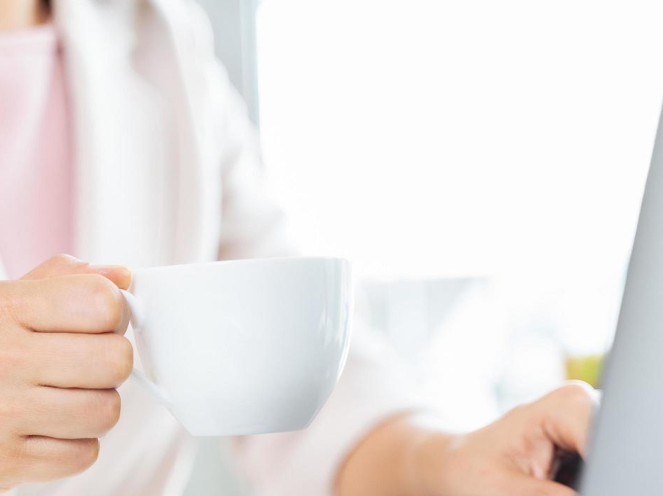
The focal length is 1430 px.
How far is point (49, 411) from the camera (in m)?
0.568
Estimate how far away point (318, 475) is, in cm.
88.8
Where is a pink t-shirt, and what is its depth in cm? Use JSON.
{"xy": [13, 135], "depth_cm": 94.5}
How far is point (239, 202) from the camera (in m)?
1.053
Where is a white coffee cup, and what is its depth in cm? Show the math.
Pixel: (242, 340)
Opposite edges: (137, 349), (348, 331)
Size in pixels = √((348 - 137)² + (349 - 331)²) = 212 px
True size ≈ 8.3 cm
Depth = focal length · true size / size in pixels = 1430 · 8.3 / 212 = 56.0 cm
